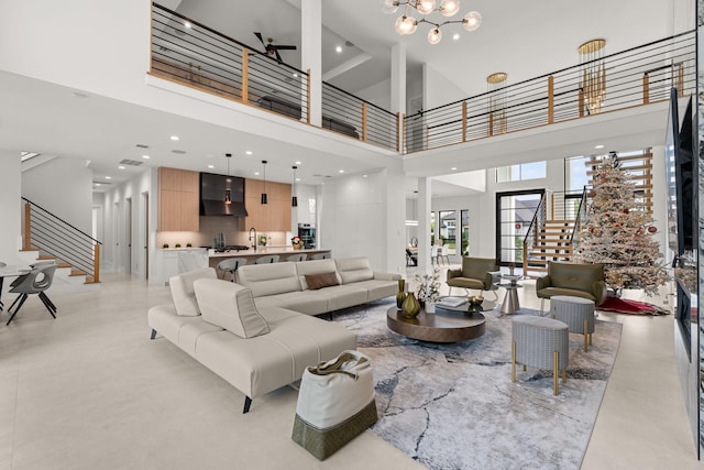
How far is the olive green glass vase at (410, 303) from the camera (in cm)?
378.8
